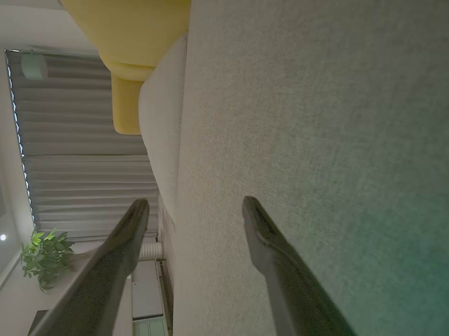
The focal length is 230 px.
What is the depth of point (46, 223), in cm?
385.1
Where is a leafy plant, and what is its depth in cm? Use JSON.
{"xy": [45, 258], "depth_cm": 298.0}
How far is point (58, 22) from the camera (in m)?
1.696
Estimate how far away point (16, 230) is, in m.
3.703
